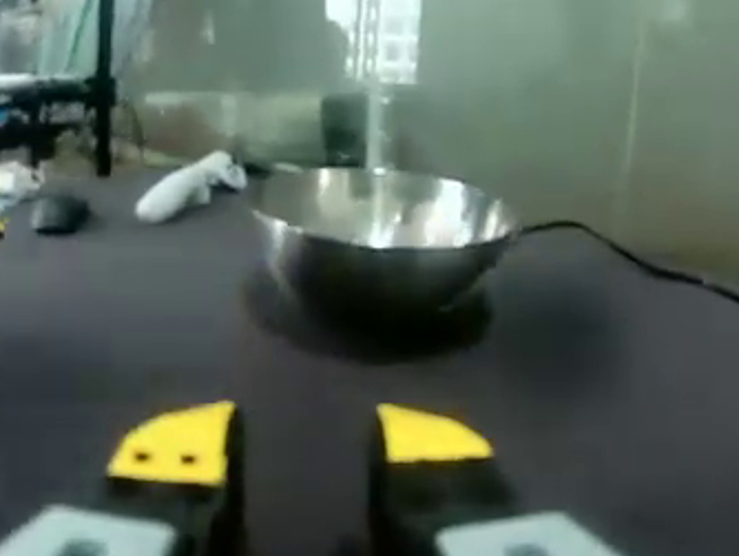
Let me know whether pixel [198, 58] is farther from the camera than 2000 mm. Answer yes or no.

no

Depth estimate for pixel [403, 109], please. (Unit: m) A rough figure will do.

The depth is 0.70 m.

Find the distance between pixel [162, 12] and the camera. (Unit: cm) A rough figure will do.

Somewhere near 96 cm.

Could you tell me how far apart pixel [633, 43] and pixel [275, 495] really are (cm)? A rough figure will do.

It's about 60 cm.

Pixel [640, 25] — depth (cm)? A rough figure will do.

Estimated at 45 cm.

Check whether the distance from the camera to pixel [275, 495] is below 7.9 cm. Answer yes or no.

no

